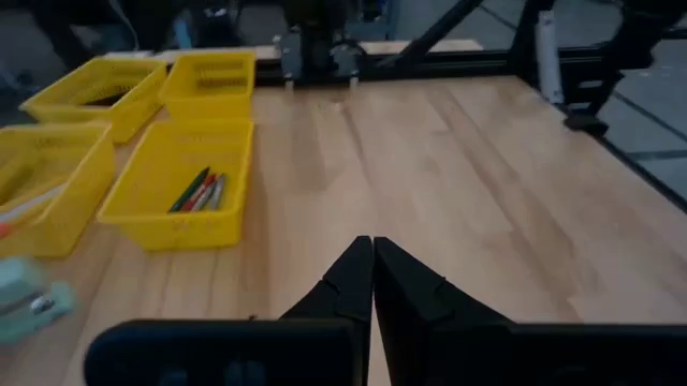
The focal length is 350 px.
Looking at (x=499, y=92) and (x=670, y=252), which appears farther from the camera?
(x=499, y=92)

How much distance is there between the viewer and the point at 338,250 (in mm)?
332

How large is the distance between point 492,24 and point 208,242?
3.92 meters

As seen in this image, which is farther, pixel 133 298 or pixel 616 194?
pixel 616 194

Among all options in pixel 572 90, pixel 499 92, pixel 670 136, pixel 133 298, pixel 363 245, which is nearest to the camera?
pixel 363 245

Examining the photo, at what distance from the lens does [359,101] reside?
547 millimetres

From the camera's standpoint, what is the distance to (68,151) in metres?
0.39

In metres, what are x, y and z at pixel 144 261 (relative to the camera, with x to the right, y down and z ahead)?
(-0.185, 0.060, 0.316)

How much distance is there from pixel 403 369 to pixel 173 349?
5.2cm

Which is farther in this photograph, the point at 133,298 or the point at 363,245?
the point at 133,298

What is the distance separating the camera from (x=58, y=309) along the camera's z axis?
0.889 feet

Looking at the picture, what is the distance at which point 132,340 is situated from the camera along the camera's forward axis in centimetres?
3.4

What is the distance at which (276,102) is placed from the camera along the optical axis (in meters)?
0.54

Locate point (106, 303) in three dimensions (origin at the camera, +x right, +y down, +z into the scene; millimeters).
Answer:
(-197, 89, 284)

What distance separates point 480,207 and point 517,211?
0.04m

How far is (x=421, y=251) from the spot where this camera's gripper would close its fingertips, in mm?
235

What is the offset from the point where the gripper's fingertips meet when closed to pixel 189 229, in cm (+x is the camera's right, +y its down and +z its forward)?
(-14.7, 1.1, 19.4)

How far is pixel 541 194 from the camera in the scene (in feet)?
1.30

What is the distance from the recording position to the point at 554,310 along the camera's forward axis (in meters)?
0.29

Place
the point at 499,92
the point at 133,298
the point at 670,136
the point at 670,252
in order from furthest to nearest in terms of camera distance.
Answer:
the point at 670,136 → the point at 499,92 → the point at 670,252 → the point at 133,298

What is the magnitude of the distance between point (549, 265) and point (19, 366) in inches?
17.13

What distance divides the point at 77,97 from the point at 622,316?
2.193 feet

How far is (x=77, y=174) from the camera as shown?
318mm

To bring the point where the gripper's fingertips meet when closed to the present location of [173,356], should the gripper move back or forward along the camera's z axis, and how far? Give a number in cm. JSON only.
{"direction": "back", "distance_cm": 7.4}

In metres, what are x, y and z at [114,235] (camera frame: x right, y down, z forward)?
(-0.227, 0.038, 0.337)

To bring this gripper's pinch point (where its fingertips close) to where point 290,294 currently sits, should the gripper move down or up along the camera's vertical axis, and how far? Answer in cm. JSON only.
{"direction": "down", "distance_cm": 6.5}

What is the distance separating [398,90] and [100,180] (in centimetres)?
43.7
